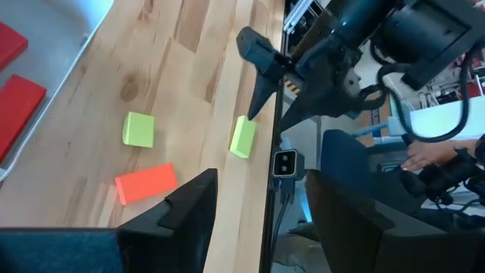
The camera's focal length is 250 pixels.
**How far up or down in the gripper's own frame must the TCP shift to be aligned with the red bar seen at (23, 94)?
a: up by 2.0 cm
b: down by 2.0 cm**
a

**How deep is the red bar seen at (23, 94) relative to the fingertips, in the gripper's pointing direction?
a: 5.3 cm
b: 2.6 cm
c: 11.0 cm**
c

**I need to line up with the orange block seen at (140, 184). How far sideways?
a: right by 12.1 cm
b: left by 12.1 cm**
b

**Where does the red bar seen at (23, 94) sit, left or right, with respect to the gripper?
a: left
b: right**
a

